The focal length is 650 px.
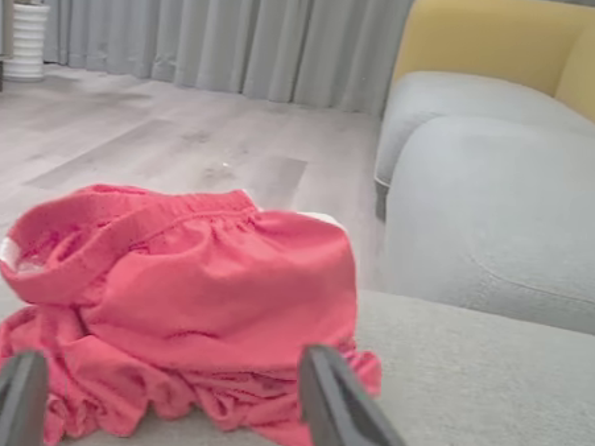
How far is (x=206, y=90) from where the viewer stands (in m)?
4.018

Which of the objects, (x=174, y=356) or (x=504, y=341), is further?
(x=504, y=341)

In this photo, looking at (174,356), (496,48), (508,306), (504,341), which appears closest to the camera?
(174,356)

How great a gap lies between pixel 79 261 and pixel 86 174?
1775mm

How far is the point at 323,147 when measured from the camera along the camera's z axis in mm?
2946

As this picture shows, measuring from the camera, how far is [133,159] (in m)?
2.231

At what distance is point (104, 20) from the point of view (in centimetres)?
399.8

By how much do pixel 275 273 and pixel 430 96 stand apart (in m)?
1.932

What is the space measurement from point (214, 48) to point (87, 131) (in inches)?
63.83

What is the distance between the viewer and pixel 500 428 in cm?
36.4

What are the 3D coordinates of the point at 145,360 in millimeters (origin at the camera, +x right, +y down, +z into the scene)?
(-72, 65, 297)

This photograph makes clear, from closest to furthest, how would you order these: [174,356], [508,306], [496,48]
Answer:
[174,356]
[508,306]
[496,48]

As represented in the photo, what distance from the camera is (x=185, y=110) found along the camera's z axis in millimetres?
3244

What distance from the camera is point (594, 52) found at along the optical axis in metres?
2.561

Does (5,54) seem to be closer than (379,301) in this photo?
No

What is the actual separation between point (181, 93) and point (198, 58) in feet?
1.080

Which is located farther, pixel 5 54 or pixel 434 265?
pixel 5 54

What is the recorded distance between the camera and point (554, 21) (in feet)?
9.514

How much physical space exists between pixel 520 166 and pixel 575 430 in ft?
2.775

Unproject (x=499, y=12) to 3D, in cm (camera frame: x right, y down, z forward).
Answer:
(79.7, -84.2, 293.5)

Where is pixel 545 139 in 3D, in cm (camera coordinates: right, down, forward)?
(49.4, -16.4, 145.6)

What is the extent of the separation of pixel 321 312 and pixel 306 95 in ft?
12.305

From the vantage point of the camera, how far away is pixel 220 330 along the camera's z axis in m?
0.305
